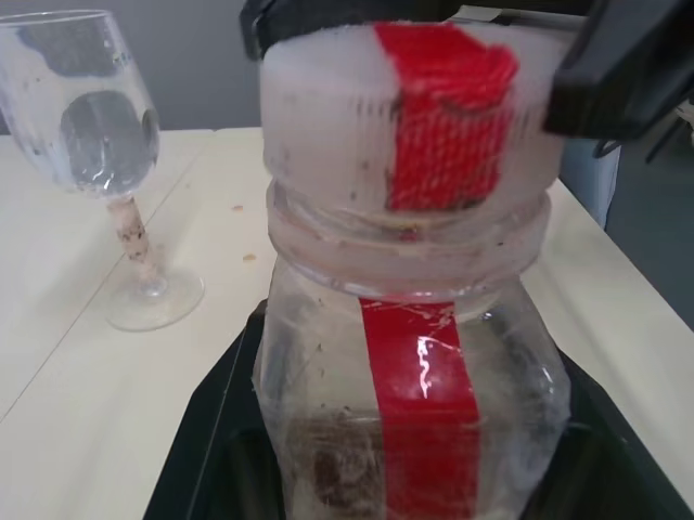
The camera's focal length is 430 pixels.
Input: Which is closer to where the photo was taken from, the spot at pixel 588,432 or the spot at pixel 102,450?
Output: Of the spot at pixel 588,432 and the spot at pixel 102,450, the one in front from the camera's view is the spot at pixel 588,432.
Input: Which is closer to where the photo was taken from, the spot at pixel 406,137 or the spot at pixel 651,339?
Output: Of the spot at pixel 406,137 and the spot at pixel 651,339, the one in front from the camera's view is the spot at pixel 406,137.
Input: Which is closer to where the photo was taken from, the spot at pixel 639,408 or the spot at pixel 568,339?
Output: Of the spot at pixel 639,408 and the spot at pixel 568,339, the one in front from the camera's view is the spot at pixel 639,408.
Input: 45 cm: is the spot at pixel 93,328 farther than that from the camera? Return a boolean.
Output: False
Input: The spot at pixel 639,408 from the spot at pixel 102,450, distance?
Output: The actual distance between the spot at pixel 639,408 and the spot at pixel 102,450 is close to 28.7 cm.
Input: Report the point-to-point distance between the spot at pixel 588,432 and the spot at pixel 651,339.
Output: The distance separating the spot at pixel 588,432 and the spot at pixel 651,339 is roughly 26.0 cm.
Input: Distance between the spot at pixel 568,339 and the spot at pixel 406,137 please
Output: Measured point to point, the spot at pixel 568,339 and the spot at pixel 406,137 are 25.1 cm apart.
